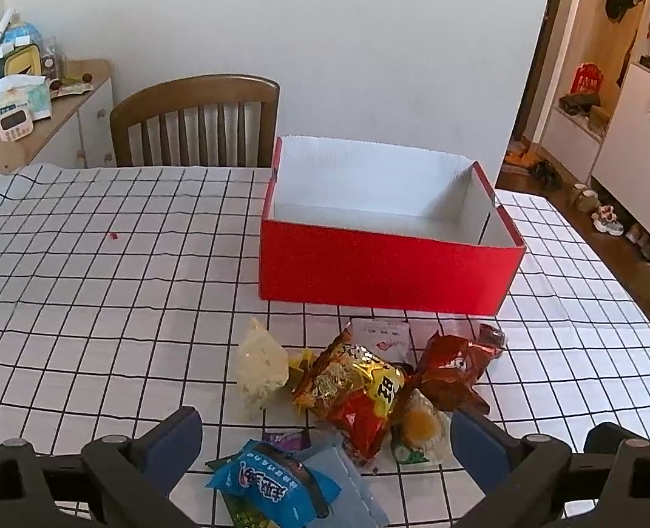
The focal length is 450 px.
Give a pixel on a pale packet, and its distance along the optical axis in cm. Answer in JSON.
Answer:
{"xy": [262, 365], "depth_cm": 38.1}

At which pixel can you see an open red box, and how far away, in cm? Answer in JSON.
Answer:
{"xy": [386, 270], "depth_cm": 46.9}

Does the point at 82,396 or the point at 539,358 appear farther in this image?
the point at 539,358

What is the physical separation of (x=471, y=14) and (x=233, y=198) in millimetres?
996

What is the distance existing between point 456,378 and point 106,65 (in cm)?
119.2

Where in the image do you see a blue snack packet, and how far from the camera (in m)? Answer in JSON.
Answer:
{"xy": [271, 483], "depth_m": 0.291}

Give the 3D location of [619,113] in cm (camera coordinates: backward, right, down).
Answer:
(-218.5, 173.5, -93.5)

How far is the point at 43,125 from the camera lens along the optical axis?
0.785 meters

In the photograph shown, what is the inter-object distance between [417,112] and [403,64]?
0.175 metres

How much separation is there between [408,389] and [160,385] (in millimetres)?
238

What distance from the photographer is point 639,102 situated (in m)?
2.002

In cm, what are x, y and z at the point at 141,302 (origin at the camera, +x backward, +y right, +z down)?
(-49.2, -21.2, 4.1)

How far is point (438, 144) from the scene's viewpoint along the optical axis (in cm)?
147.1

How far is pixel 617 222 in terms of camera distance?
2.279m

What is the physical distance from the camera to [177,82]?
40.00 inches

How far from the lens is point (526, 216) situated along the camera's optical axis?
2.383ft

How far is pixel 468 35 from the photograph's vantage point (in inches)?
47.56

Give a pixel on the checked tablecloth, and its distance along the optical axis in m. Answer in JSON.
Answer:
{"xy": [59, 295], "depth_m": 0.486}

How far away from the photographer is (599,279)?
0.621 metres

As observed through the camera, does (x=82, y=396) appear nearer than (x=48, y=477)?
No

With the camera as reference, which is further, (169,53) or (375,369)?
(169,53)
